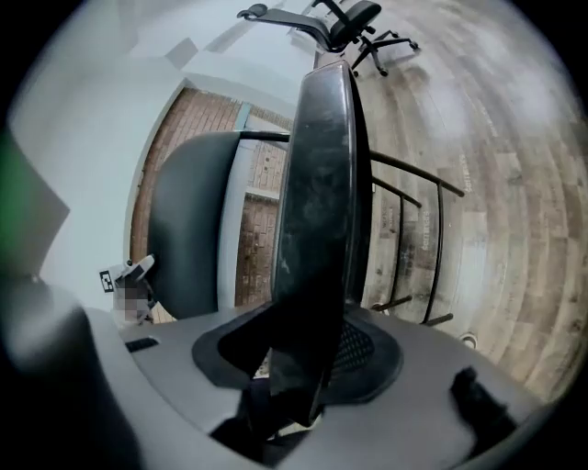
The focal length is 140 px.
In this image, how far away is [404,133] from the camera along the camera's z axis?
0.557 metres

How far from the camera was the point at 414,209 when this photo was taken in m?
0.532

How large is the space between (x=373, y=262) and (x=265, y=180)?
1107mm

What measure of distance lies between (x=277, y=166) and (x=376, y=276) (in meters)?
1.250

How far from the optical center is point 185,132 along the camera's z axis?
818 mm

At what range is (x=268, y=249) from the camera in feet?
4.132

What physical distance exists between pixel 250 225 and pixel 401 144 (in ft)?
4.009

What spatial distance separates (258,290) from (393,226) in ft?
3.838

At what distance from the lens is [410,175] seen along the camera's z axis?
551 millimetres

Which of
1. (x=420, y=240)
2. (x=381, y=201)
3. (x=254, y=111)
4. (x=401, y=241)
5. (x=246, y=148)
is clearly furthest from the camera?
(x=254, y=111)

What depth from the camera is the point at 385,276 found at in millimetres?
622

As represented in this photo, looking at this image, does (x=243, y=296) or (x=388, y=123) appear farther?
(x=243, y=296)

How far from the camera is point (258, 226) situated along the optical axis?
120.7 cm

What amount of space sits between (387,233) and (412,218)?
0.498ft

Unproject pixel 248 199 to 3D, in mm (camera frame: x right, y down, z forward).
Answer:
(-412, -306, 1158)

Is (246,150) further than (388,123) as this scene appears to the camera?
No

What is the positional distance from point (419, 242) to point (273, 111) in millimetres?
1714

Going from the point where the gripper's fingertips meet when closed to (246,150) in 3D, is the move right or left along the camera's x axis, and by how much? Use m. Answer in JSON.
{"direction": "left", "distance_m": 0.137}

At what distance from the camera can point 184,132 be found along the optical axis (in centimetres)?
81.5

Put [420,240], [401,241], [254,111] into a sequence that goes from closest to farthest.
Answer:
1. [420,240]
2. [401,241]
3. [254,111]

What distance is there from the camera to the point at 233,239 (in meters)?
0.359

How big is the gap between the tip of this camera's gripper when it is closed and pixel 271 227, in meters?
1.189

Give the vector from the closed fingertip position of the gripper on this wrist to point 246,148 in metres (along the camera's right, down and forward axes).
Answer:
(-0.137, -0.307, 0.251)

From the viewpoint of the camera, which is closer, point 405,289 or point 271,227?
point 405,289

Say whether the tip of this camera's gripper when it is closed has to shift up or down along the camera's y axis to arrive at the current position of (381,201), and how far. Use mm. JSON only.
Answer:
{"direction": "up", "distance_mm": 238}

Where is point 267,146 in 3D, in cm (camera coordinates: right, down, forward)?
(-27.5, -86.8, 121.8)

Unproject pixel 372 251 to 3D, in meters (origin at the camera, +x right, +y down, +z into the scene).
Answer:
(0.425, 0.091, 0.710)
